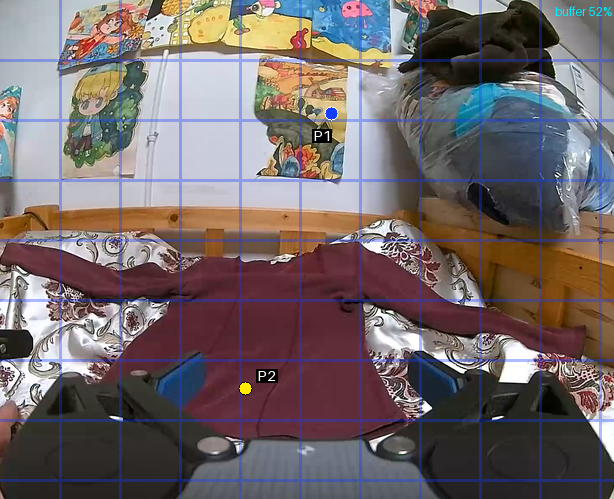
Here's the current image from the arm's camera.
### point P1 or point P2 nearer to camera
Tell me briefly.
Of point P2 and point P1, the one nearer the lens is point P2.

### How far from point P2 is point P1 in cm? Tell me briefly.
The actual distance between point P1 and point P2 is close to 77.5 cm.

